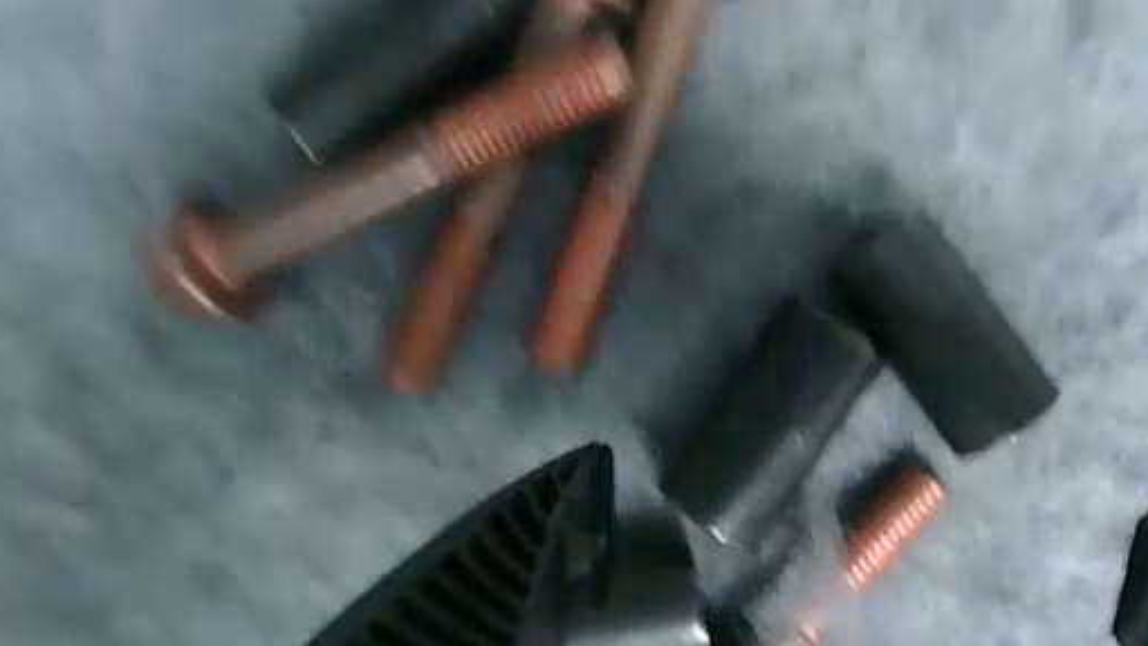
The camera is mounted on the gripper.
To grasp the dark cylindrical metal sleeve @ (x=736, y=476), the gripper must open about 0.015 metres.
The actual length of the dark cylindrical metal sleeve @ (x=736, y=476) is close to 0.033 metres.
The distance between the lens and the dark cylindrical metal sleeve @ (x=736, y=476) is 0.135 metres.
